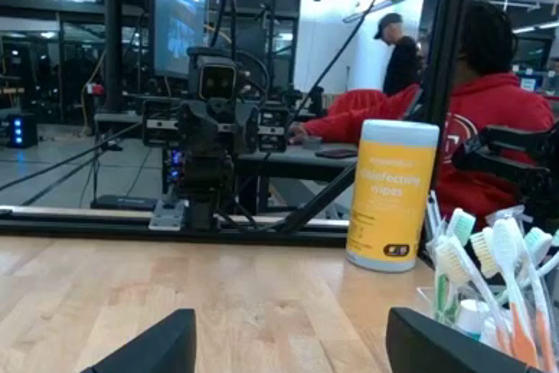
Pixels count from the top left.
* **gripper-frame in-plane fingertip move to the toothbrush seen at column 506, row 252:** right by 161 millimetres, down by 55 millimetres
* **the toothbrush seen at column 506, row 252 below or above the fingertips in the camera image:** above
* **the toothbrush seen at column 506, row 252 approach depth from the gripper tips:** 188 millimetres
